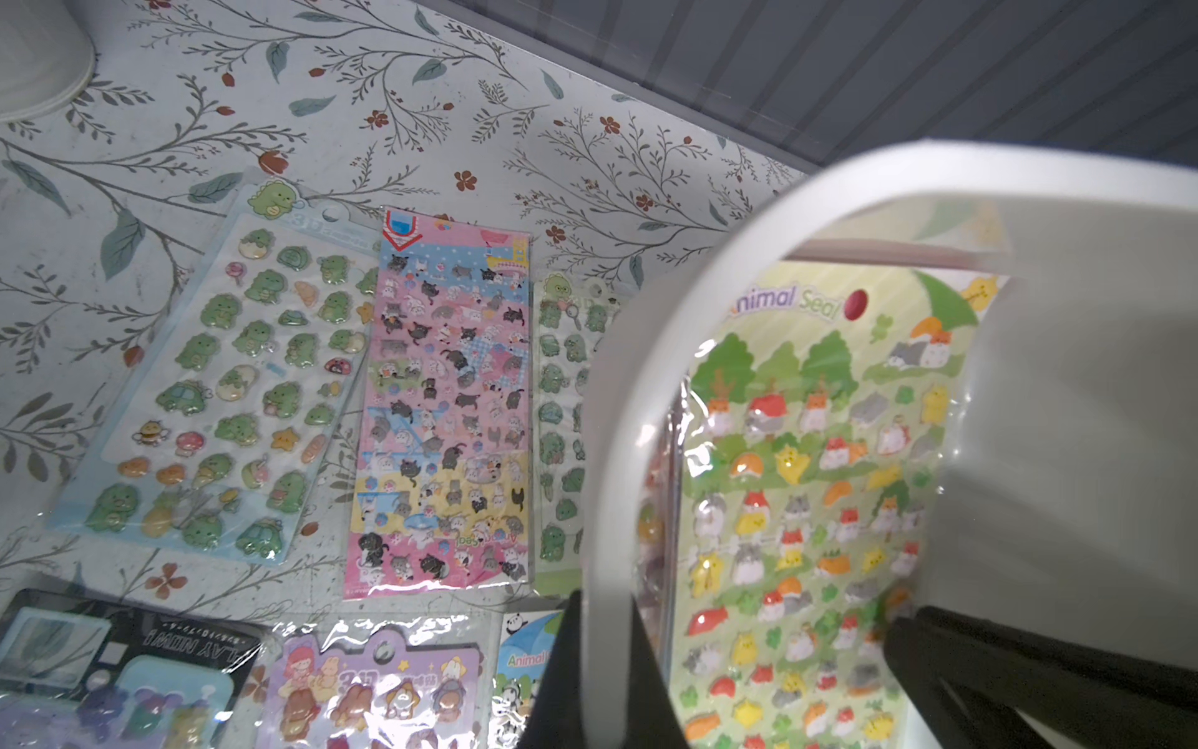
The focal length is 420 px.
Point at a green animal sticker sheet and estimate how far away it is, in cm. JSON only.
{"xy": [576, 305], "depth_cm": 30.3}
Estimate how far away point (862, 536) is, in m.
0.127
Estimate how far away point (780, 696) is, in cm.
12.9
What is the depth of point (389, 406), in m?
0.245
